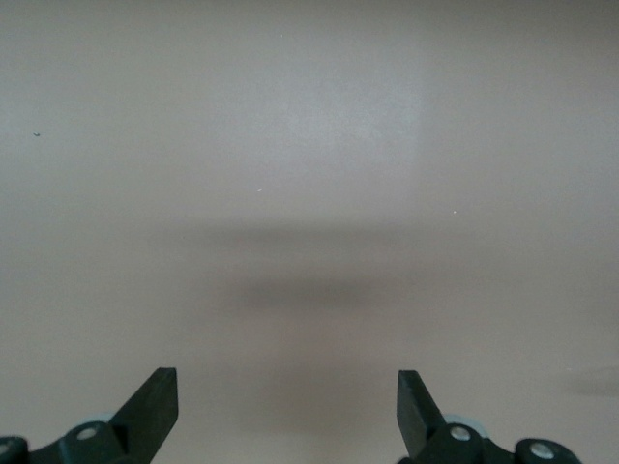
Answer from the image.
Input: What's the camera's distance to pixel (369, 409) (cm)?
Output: 58.7 cm.
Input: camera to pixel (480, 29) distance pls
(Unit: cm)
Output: 48.7 cm.
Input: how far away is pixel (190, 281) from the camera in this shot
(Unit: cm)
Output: 55.3 cm.
